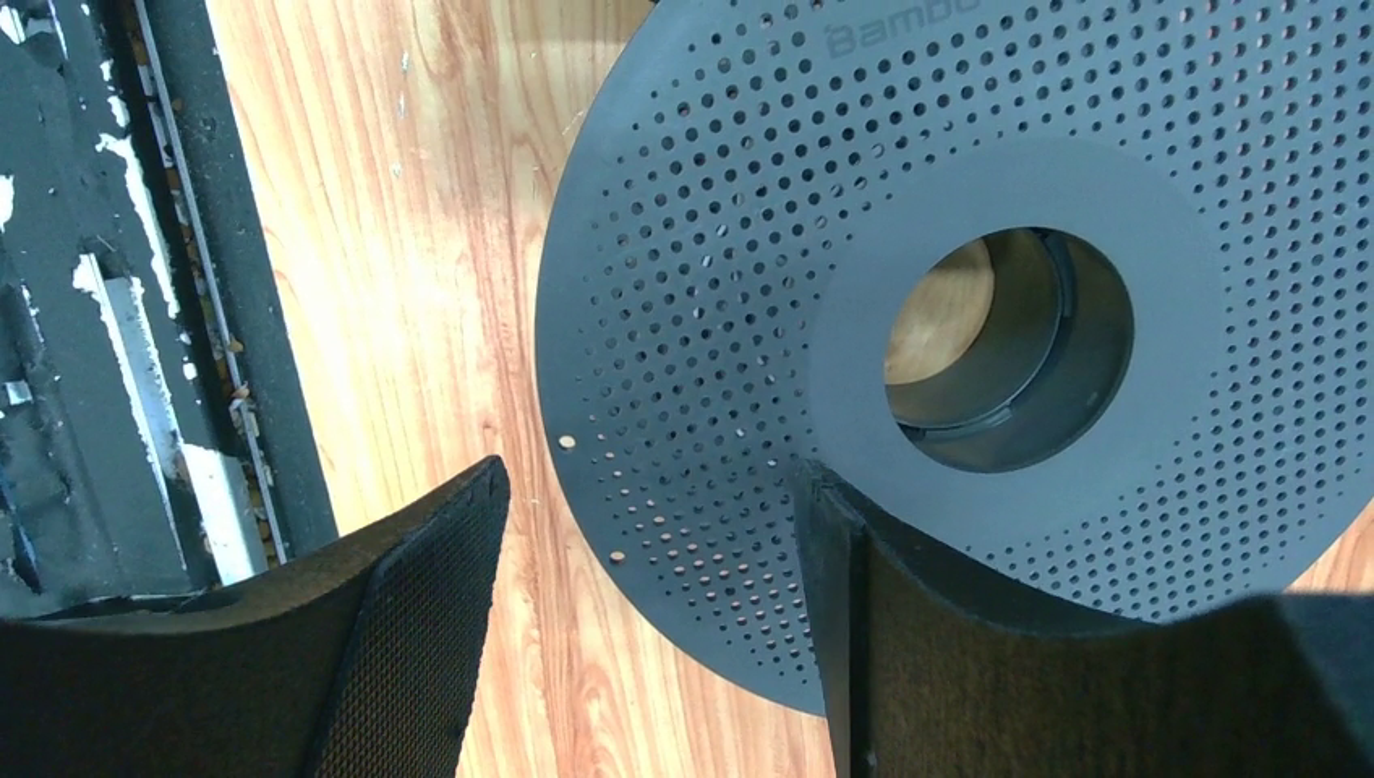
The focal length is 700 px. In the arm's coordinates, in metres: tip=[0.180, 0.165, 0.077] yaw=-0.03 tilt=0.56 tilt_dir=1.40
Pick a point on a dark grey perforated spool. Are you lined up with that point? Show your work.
Dark grey perforated spool: at (817, 138)
Where the gripper would land: (653, 475)
Offset right in the picture ~ 0.031 m
Offset up in the picture ~ 0.069 m
Picture right, in the arm's axes = (cos(yaw), sin(yaw)) = (cos(-0.03), sin(-0.03)) = (1.000, -0.030)
Picture up, in the arm's axes = (-sin(yaw), cos(yaw)) = (0.030, 1.000)
Move = offset right * picture right + offset up * picture up = 0.031 * (1.000, -0.030) + 0.069 * (0.030, 1.000) = (0.033, 0.068) m
New position = tip + move = (0.180, 0.165) + (0.033, 0.068) = (0.213, 0.233) m
Length of the move = sqrt(0.033**2 + 0.068**2) = 0.076 m
Lined up (within 0.02 m)? 0.076 >= 0.02, so no
